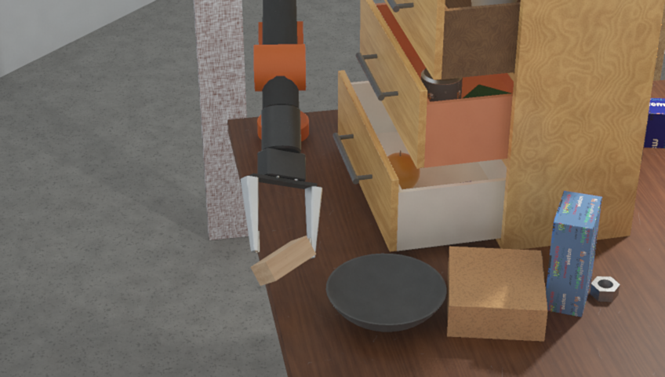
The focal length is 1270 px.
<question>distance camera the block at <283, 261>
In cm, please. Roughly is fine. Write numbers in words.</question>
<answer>One hundred ninety-one centimetres</answer>
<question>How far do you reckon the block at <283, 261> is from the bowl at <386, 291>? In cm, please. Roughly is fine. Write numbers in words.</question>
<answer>Nineteen centimetres</answer>
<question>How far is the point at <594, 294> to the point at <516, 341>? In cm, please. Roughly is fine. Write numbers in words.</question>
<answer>Seventeen centimetres</answer>
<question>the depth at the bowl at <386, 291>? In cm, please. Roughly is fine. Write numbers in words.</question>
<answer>Two hundred centimetres</answer>
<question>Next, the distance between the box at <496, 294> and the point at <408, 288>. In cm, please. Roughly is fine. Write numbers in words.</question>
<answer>Sixteen centimetres</answer>
